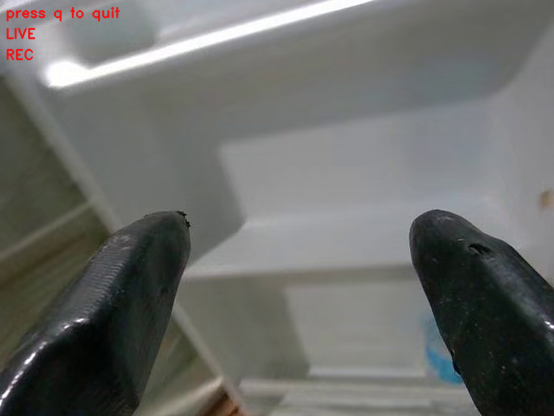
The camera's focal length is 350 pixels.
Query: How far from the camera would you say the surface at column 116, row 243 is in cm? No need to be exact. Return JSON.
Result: {"value_cm": 7}
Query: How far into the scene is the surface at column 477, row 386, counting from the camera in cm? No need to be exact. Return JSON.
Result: {"value_cm": 7}
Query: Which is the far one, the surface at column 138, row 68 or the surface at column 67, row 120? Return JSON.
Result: {"value": "surface at column 67, row 120"}
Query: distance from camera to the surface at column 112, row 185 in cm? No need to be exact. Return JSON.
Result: {"value_cm": 31}
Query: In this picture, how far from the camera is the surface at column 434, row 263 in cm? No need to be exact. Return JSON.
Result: {"value_cm": 9}
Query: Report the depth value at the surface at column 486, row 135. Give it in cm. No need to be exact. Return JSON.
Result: {"value_cm": 28}
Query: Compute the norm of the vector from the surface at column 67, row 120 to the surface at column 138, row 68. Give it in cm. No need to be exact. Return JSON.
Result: {"value_cm": 9}
